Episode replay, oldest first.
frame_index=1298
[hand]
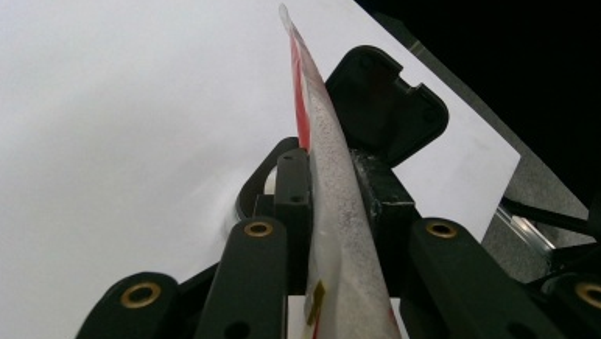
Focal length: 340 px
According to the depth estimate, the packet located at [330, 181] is 9.3 cm from the camera.
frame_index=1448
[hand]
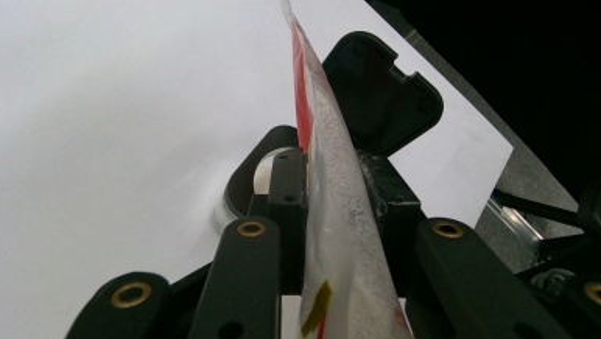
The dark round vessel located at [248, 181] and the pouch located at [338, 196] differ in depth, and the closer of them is the pouch.
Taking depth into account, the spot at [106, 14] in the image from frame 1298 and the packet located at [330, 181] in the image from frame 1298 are 32.7 cm apart.
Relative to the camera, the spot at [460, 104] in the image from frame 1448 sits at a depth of 42.9 cm.
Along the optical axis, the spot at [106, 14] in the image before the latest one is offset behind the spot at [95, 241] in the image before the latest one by 6.8 cm.
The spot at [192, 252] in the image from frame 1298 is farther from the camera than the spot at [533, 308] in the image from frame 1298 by 21.1 cm.
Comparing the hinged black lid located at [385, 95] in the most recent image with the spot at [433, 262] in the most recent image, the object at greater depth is the hinged black lid located at [385, 95] in the most recent image.
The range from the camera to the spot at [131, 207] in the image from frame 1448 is 25.6 cm.
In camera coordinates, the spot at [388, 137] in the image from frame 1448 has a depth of 21.4 cm.
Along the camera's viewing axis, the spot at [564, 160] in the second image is 115.0 cm out.
